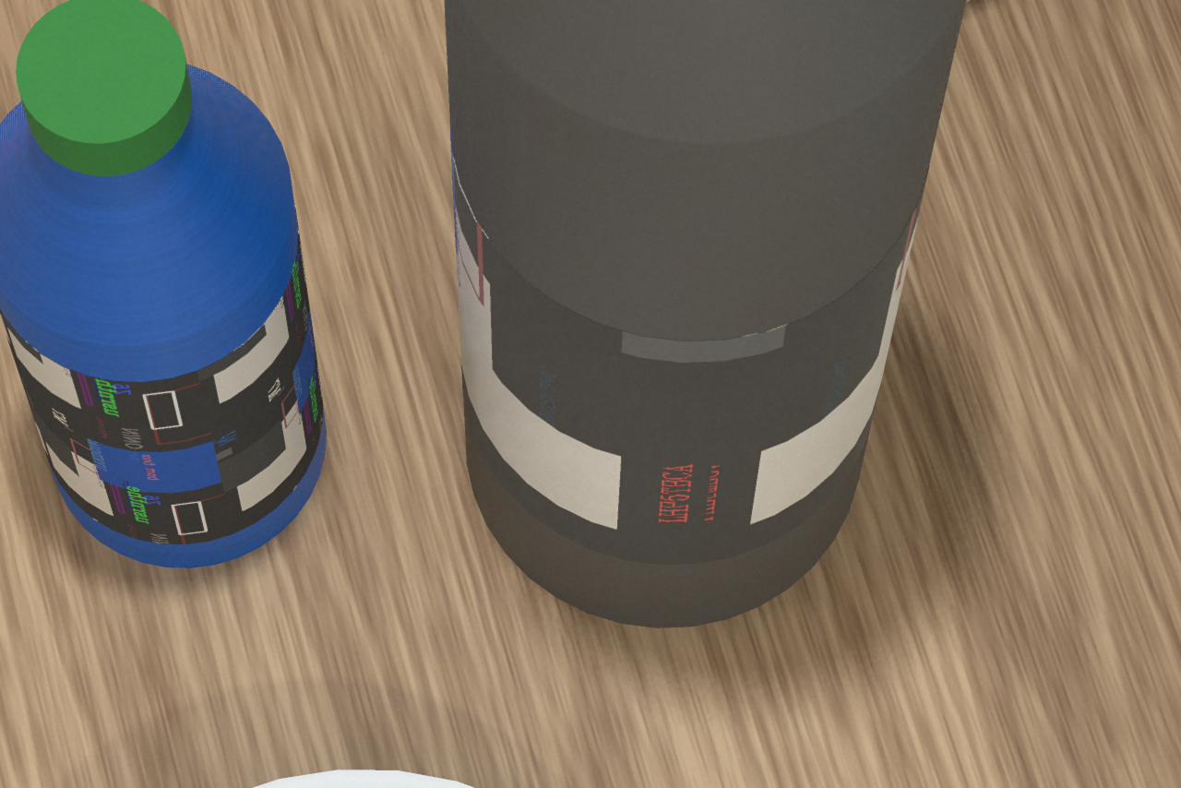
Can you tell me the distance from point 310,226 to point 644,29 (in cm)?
27.2

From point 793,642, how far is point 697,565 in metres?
0.045

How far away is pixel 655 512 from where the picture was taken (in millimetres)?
718

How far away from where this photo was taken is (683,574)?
29.58 inches

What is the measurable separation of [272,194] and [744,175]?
0.132 meters

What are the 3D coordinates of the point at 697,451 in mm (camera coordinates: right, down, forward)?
(21, 11, 688)

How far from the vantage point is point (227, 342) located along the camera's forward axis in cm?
68.8

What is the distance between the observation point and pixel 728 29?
1.820ft

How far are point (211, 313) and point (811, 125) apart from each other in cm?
15.2

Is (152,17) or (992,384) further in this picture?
(992,384)

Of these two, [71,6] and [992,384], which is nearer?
[71,6]

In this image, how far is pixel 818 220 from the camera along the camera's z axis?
605mm

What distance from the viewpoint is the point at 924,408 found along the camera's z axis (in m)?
0.803

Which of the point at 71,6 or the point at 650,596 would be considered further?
the point at 650,596

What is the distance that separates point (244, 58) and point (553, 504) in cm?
16.0

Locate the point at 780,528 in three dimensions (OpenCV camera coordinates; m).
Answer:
(0.039, 0.028, 0.743)

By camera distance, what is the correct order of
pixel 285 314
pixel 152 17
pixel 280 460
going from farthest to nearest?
1. pixel 280 460
2. pixel 285 314
3. pixel 152 17

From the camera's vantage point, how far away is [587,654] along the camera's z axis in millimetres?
780

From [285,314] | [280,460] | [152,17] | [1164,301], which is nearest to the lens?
[152,17]

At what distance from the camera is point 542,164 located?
1.956 feet

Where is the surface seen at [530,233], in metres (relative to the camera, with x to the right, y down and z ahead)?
(-0.010, -0.028, 0.624)

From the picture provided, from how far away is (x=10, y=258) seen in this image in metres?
0.673
